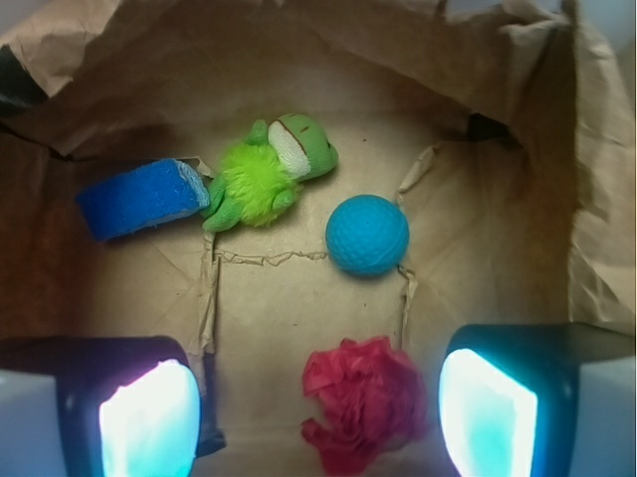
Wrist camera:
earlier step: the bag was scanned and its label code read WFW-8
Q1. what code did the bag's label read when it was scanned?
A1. the bag's label code read WFW-8.

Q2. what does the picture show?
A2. it shows a gripper over the inside of a brown paper bag with a green plush toy, a blue ball, a blue block and some crumpled red paper in it.

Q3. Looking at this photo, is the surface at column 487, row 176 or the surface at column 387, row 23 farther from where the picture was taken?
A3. surface at column 487, row 176

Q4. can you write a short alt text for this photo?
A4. a few small colorful items sit inside a brown paper bag, with a gripper reaching in.

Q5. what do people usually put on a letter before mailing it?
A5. a postage stamp

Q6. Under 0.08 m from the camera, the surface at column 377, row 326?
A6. no

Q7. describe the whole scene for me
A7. the camera is looking down into a crinkled brown paper bag holding a blue block, a fuzzy green toy, a blue dimpled ball and a crumpled piece of red paper. two gripper fingers with glowing bluish pads come in from the bottom corners.

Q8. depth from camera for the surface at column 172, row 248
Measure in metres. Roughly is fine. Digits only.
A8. 0.18

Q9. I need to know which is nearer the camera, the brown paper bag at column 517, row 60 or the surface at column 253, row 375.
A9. brown paper bag at column 517, row 60

